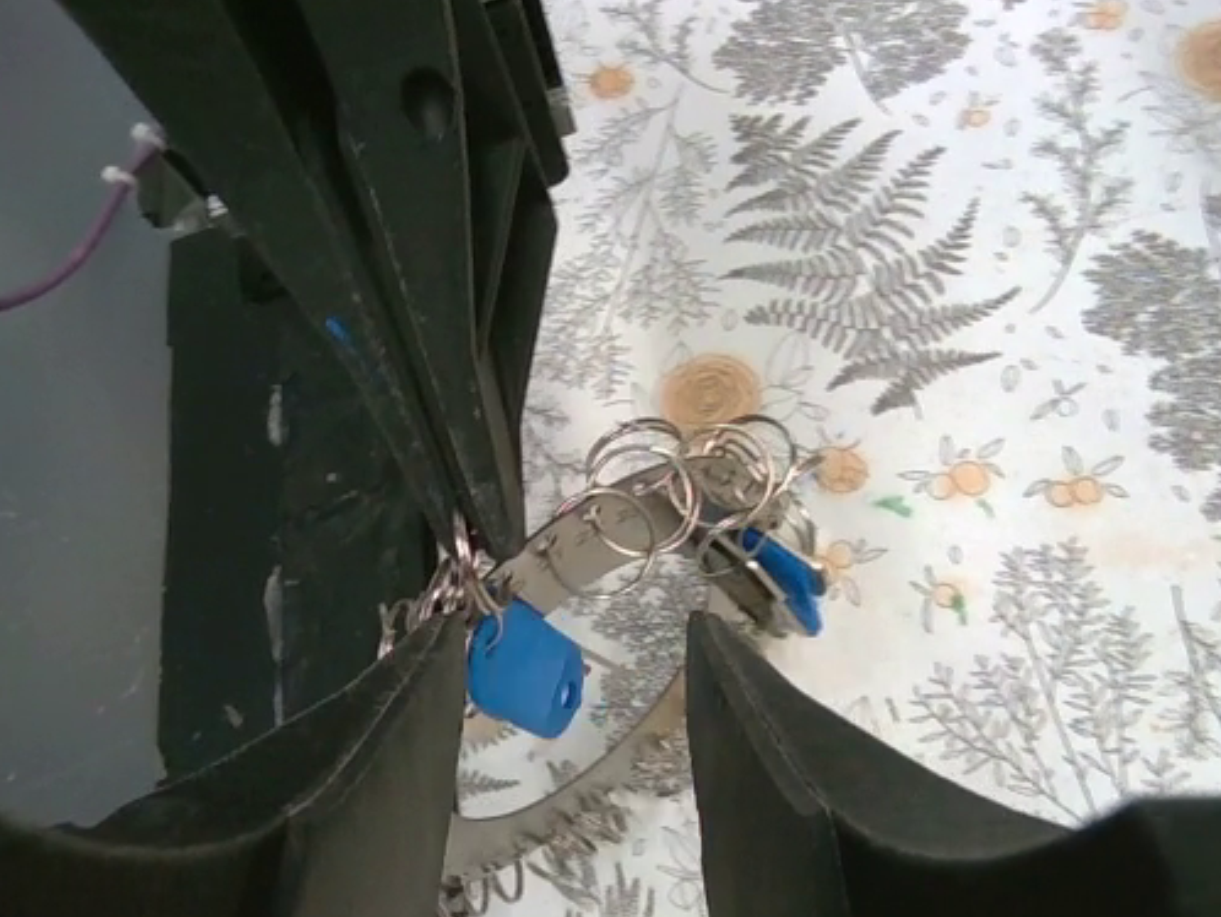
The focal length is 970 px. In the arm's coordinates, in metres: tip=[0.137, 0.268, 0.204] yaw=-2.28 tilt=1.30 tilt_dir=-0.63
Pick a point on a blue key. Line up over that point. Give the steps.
Blue key: pixel (523, 663)
Spot straight below the gripper: (731, 797)
Error right in the picture ~ -0.020 m
Error up in the picture ~ 0.006 m
Picture right, in the arm's axes = (cos(yaw), sin(yaw)) = (cos(-2.28), sin(-2.28)) = (-0.651, -0.759)
Picture up, in the arm's axes = (-sin(yaw), cos(yaw)) = (0.759, -0.651)
Move = error right * picture right + error up * picture up = -0.020 * (-0.651, -0.759) + 0.006 * (0.759, -0.651) = (0.018, 0.011) m
Goal = tip + move = (0.137, 0.268) + (0.018, 0.011) = (0.155, 0.279) m
Length of the move = sqrt(0.018**2 + 0.011**2) = 0.021 m
Lined up before moving (within 0.02 m)? 0.021 >= 0.02, so no
